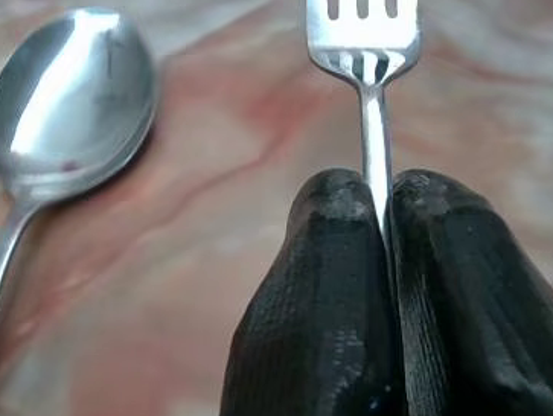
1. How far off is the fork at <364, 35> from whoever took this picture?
The depth is 158 mm.
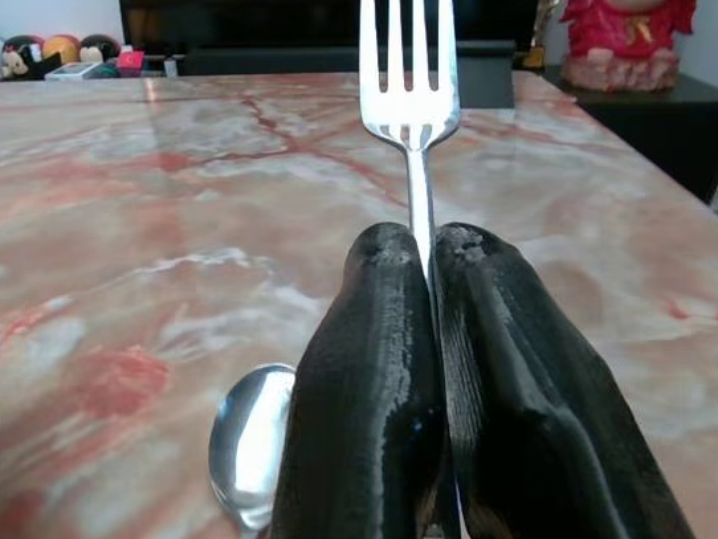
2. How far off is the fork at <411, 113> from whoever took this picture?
The depth is 128 mm.
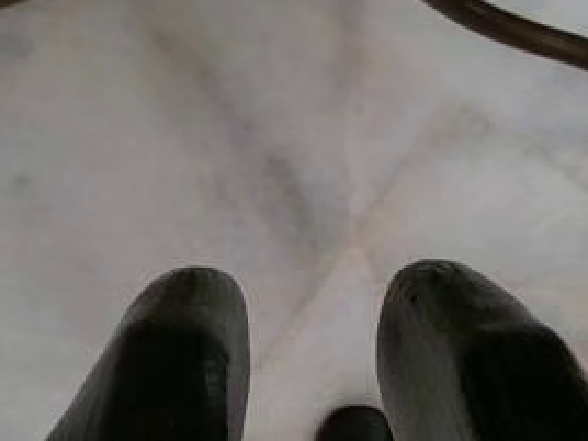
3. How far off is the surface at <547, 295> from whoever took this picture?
The depth is 681 mm.
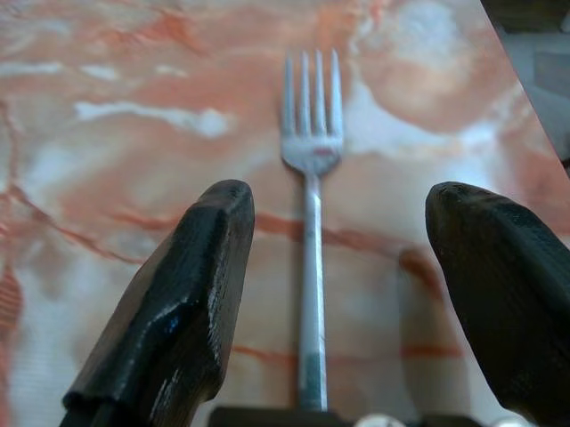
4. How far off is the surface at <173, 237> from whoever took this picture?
The depth is 69 mm.
